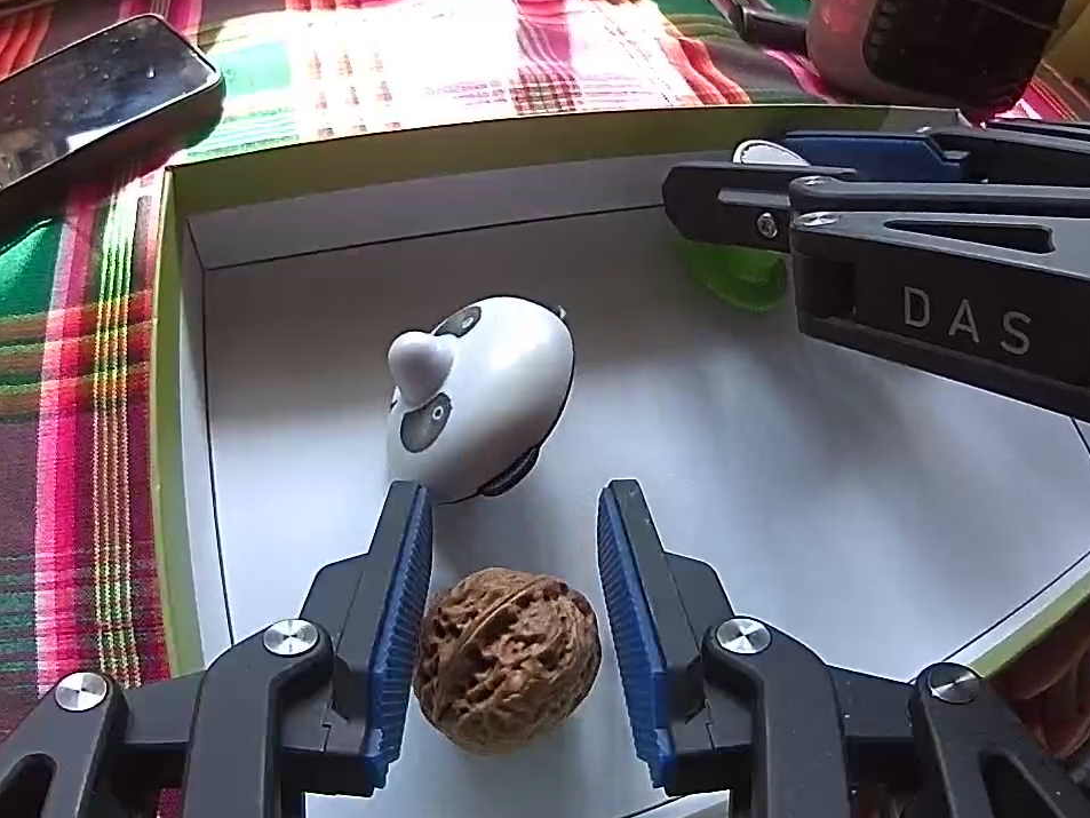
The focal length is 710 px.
To turn away from the dark phone, should the wrist camera pan right or left? right
Does nudging the white round toy toward the right edge of the picture mean closing in on the dark phone sideways? no
Would it be a mistake to say the white round toy is farther from the camera than the dark phone? yes
Advising a photographer using on-camera flash on two matching objects: which risks being underexposed, the white round toy or the dark phone? the dark phone
